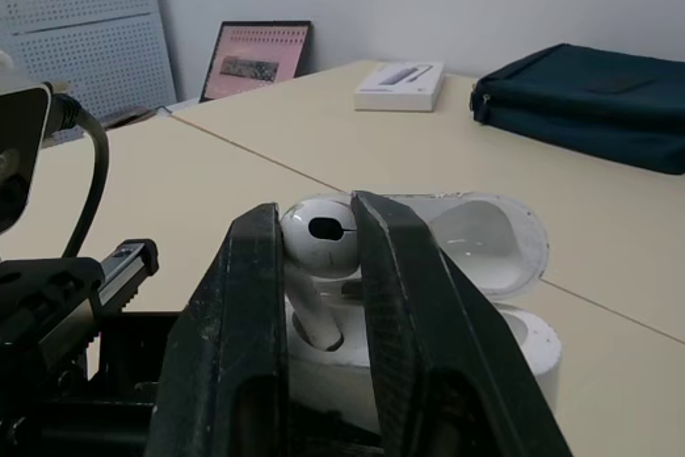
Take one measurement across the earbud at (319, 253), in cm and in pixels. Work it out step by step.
Real size ≈ 2.8 cm
Opposite edges: (316, 198), (326, 350)
Apparent size = √((326 − 316)² + (350 − 198)²) = 152 px
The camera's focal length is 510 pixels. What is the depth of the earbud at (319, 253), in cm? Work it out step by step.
Distance from the camera = focal length × real size / apparent size = 510 × 2.8 / 152 = 9.4 cm
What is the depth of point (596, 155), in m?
0.49
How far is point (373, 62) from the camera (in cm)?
88.6
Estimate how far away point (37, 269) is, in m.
0.13
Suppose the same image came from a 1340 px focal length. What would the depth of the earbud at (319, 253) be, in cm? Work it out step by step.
Distance from the camera = focal length × real size / apparent size = 1340 × 2.8 / 152 = 24.7 cm
